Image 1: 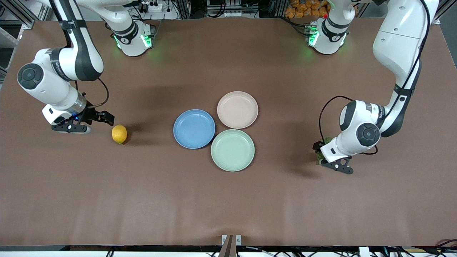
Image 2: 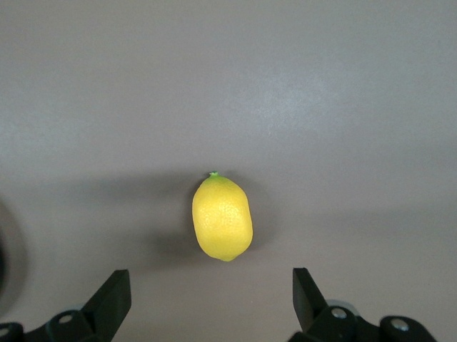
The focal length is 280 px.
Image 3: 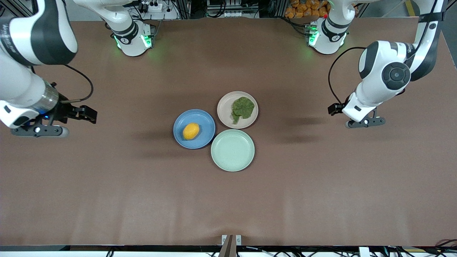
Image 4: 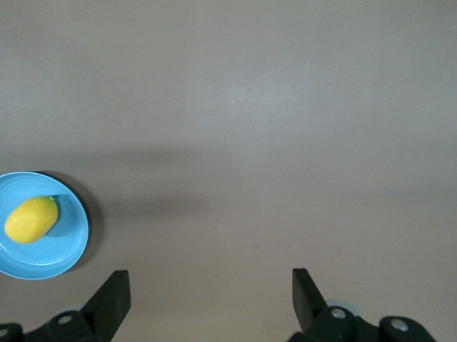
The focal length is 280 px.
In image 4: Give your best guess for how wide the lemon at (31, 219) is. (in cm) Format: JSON {"answer_cm": 6.0}
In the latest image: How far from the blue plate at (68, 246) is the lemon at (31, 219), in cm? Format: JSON {"answer_cm": 9.0}
